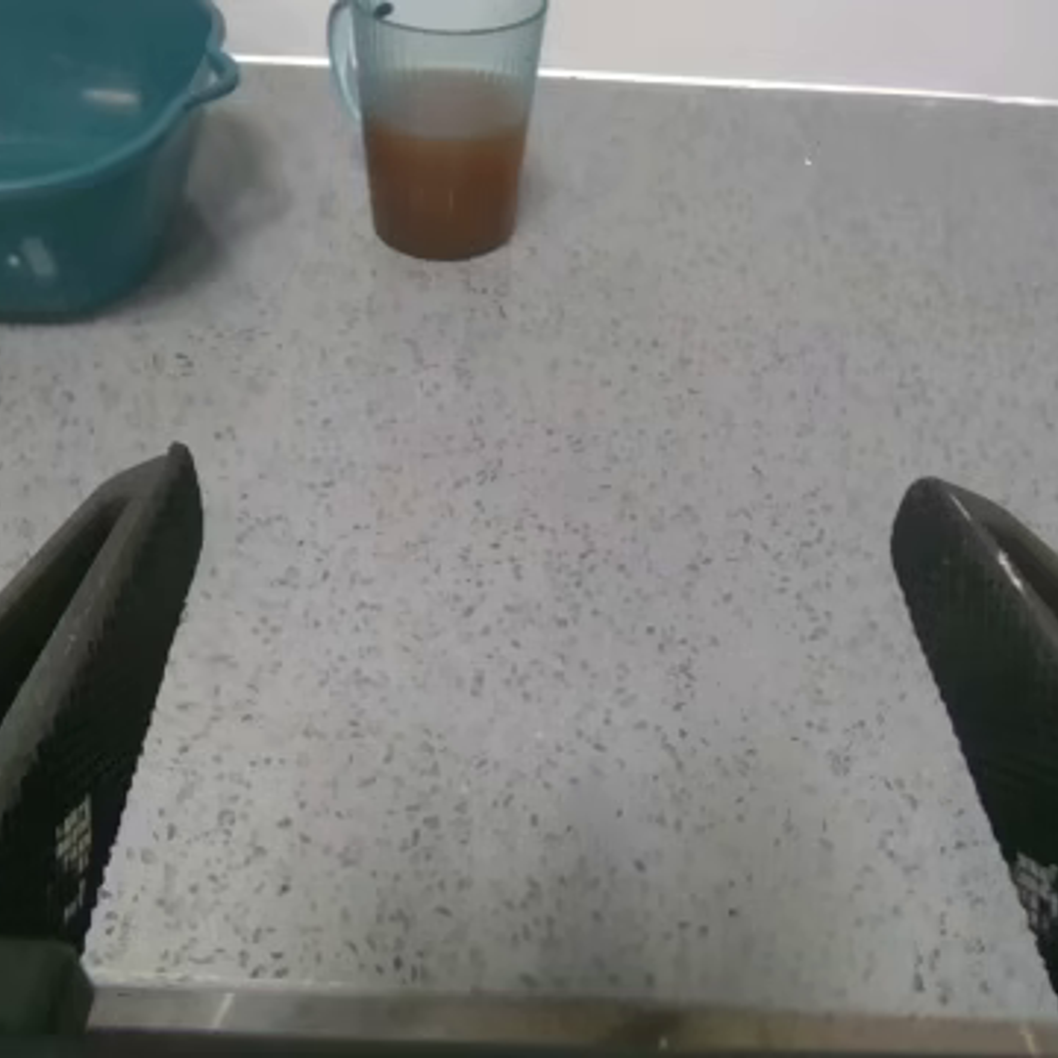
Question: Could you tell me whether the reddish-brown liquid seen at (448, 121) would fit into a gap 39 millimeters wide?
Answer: No

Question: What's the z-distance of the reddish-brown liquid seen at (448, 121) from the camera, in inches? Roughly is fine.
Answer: 16 inches

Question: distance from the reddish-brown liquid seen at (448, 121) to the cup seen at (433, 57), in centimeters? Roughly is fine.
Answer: 3 centimeters

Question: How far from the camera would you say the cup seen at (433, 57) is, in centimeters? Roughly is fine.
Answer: 38 centimeters

